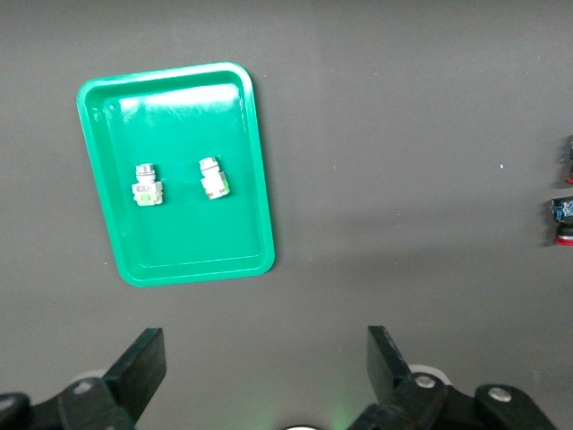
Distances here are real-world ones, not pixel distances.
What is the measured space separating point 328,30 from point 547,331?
25.37 inches

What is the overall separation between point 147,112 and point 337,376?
574mm

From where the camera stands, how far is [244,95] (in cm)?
50.5

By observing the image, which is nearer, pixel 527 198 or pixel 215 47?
pixel 215 47

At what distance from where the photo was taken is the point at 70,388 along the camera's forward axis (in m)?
0.105

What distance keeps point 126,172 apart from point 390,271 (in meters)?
0.473

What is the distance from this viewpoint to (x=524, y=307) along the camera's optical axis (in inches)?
24.23

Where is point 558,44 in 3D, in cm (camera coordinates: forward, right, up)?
(50.8, 39.6, 25.7)

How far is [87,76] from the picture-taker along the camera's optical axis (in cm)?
52.8

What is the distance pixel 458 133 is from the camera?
1.778ft

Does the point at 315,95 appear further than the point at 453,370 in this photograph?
No

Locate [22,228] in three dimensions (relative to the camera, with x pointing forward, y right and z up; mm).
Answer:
(591, -458, -17)

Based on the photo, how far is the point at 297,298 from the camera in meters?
0.617

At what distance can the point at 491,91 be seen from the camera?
52.6 centimetres

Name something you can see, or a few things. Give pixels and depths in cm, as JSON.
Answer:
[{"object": "green tray", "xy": [198, 250], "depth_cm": 59.5}]

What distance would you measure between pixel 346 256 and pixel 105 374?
50.7 cm

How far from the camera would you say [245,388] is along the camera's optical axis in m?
0.667
